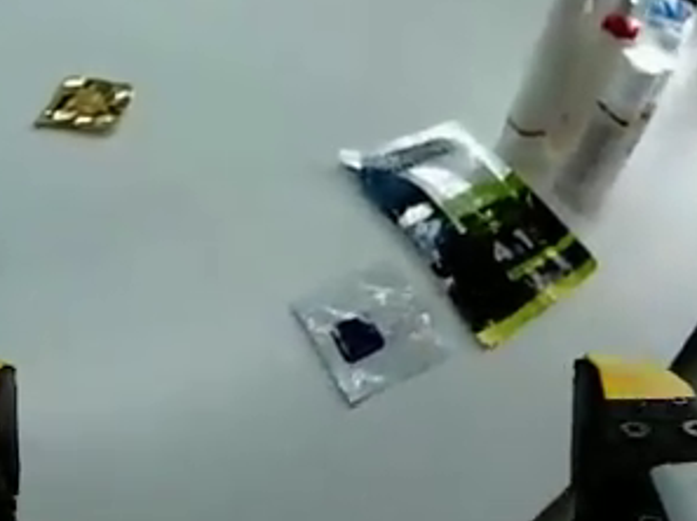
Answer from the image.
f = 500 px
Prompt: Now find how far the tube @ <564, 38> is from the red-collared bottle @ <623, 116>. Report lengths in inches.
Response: Approximately 2.5 inches

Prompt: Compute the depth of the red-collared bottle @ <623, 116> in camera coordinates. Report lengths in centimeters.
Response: Approximately 28.4 centimeters

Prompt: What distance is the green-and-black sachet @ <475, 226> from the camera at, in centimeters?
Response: Approximately 31.1 centimeters

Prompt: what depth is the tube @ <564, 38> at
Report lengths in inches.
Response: Approximately 11.0 inches

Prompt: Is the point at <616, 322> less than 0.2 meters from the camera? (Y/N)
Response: N

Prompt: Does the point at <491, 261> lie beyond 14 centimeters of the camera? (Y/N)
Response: Y

